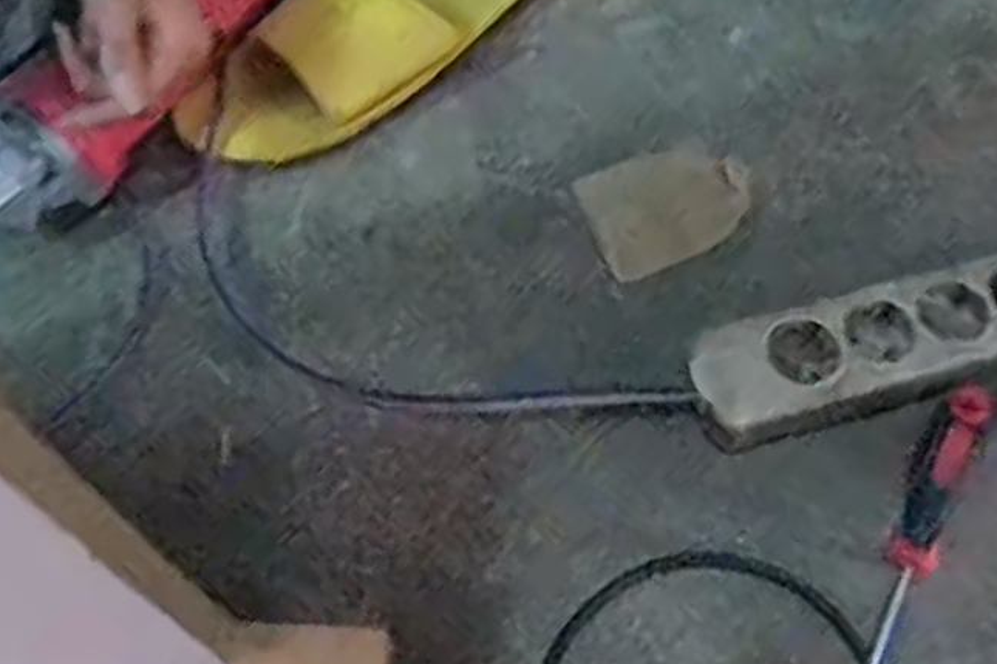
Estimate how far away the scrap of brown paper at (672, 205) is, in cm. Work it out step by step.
Edge pixels: (591, 234), (750, 171)
Real size ≈ 10.1 cm
Size in pixels = √((750 − 591)² + (234 − 171)²) = 171 px
Focal length ≈ 1170 px
Distance = focal length × real size / size in pixels = 1170 × 10.1 / 171 = 69.1 cm
